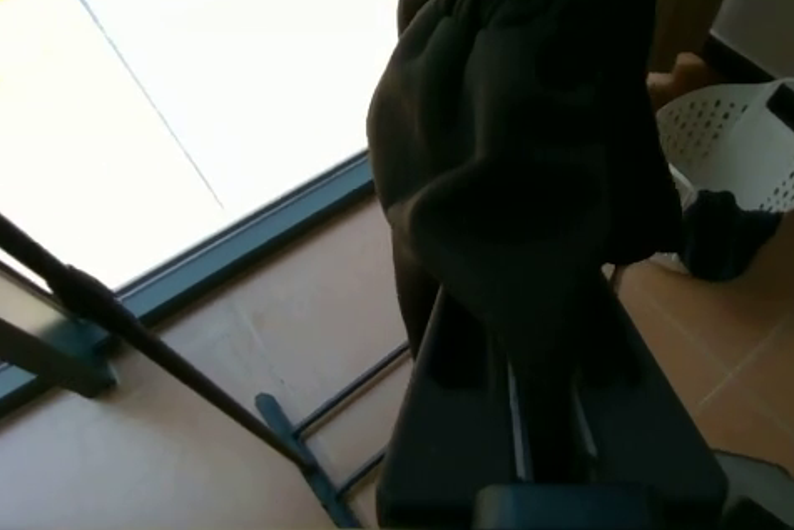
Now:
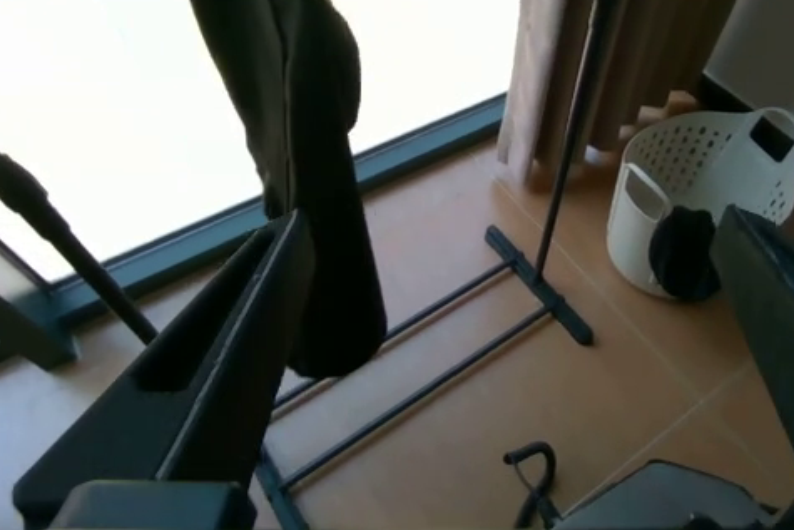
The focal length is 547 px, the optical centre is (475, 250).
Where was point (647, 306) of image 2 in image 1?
[672, 286]
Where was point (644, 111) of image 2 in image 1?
[652, 77]
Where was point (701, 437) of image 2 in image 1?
[732, 412]
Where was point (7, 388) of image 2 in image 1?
[53, 418]
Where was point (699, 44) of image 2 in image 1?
[707, 5]
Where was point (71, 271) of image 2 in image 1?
hidden
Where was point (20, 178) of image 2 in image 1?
[83, 282]
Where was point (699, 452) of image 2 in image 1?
[731, 427]
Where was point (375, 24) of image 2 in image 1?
[377, 19]
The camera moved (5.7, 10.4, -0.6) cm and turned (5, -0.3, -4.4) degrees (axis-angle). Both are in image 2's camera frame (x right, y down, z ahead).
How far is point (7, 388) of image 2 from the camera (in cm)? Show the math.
Match in image 1: (53, 418)
Lens distortion: small
Corrected for the turn = (53, 418) rotated by (-5, 0.3, 4.4) degrees = (32, 437)
Disparity in y = 437 - 388 = 49 px
Pixels from centre = 437 - 250 = 187 px
Depth = (focal length × move down - pixels from centre × move ahead) / disparity = (547 × 10.4 - 187 × (-0.6)) / 49 = (5688.8 - (-112.2)) / 49 = 5801 / 49 = 118.4 cm
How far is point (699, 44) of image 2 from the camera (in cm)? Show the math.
Match in image 1: (707, 5)
Lens distortion: small
Corrected for the turn = (707, 5) rotated by (-5, 0.3, 4.4) degrees = (719, 78)
Disparity in y = 78 - 44 = 34 px
Pixels from centre = 78 - 250 = -172 px
Depth = (focal length × move down - pixels from centre × move ahead) / disparity = (547 × 10.4 - (-172) × (-0.6)) / 34 = (5688.8 - 103.2) / 34 = 5585.6 / 34 = 164.3 cm
